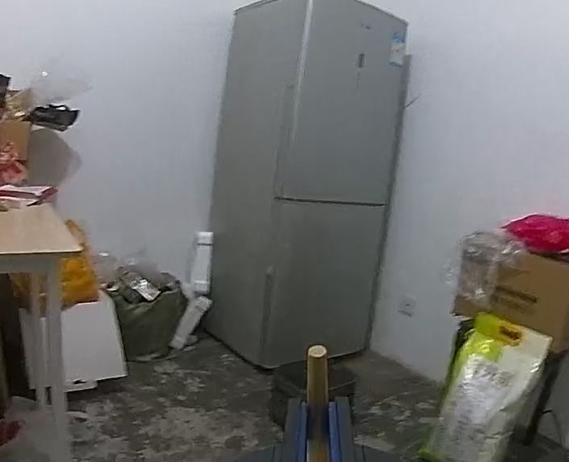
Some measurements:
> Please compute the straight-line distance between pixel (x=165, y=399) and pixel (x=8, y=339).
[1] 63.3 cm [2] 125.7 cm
1
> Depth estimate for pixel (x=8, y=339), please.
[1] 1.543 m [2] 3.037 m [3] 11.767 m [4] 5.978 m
1
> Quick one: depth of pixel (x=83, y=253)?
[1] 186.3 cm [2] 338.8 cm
1
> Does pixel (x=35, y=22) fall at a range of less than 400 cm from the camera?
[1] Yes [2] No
1
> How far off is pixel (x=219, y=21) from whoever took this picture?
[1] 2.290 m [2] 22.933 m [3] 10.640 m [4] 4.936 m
1
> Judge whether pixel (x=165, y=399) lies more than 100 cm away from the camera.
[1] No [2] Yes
2
